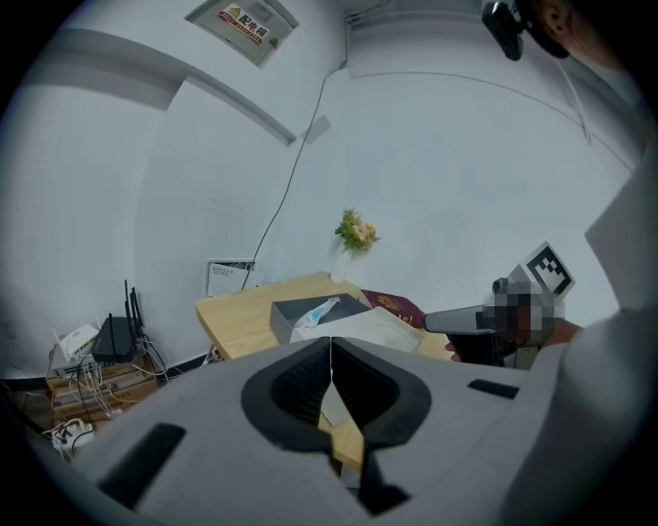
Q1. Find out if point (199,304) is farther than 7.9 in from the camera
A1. yes

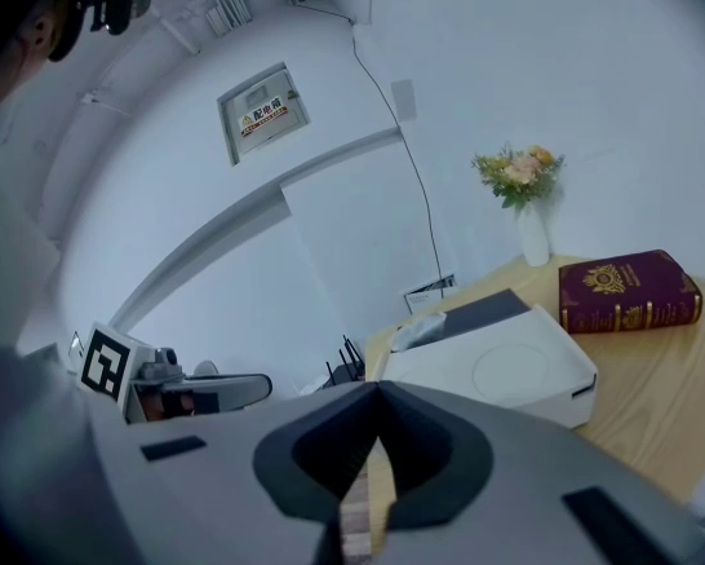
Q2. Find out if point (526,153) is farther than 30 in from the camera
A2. no

